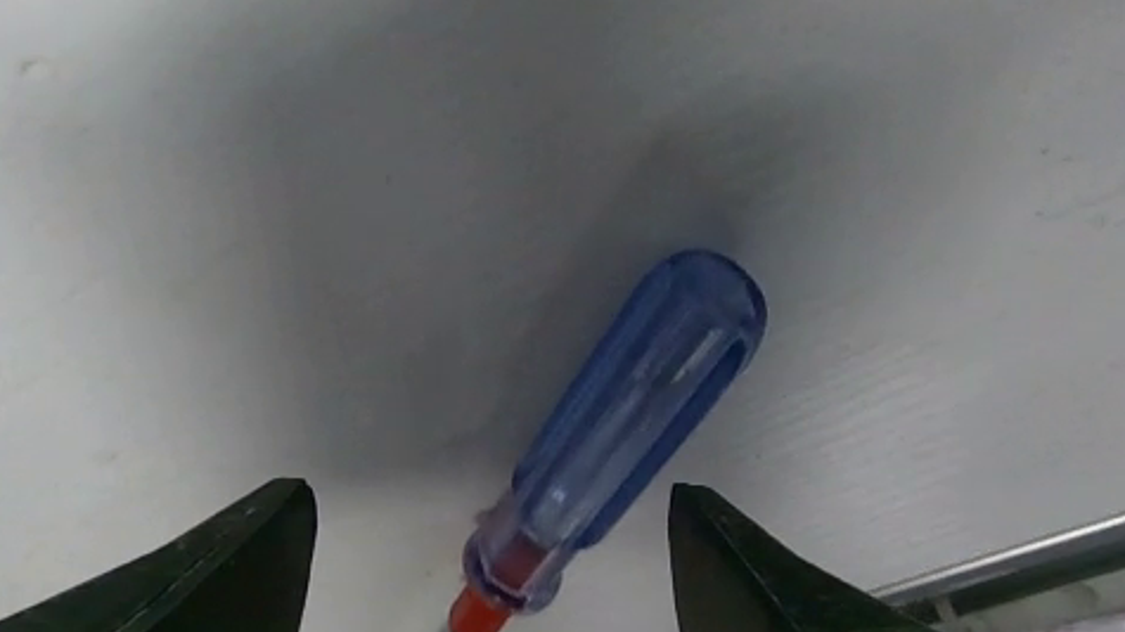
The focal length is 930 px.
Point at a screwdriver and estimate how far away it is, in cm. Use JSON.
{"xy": [688, 332], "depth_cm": 13.7}
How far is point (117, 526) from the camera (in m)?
0.191
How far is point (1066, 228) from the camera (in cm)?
13.8
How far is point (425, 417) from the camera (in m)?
0.168
